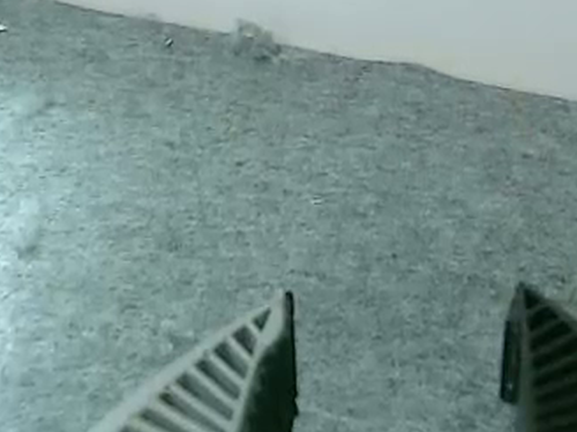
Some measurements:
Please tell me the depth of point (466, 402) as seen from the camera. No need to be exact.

It's roughly 28cm from the lens.

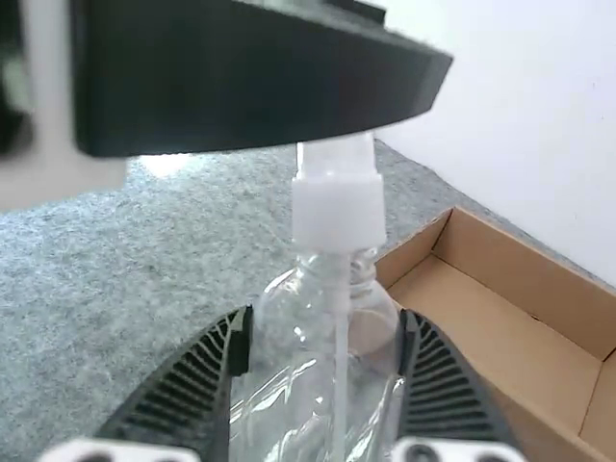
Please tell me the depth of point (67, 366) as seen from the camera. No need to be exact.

It's roughly 23cm from the lens.

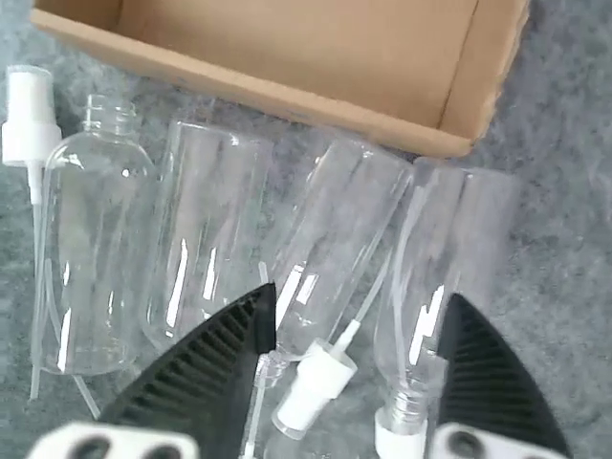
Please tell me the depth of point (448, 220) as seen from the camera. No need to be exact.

It's roughly 20cm from the lens.

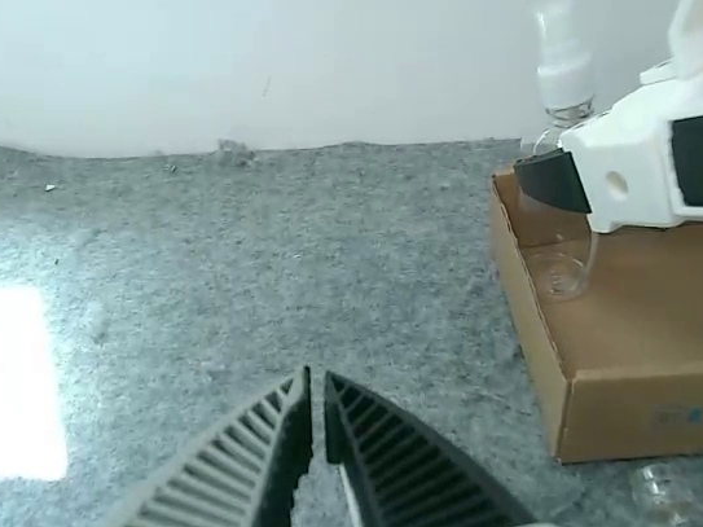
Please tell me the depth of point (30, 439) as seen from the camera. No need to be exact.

It's roughly 34cm from the lens.

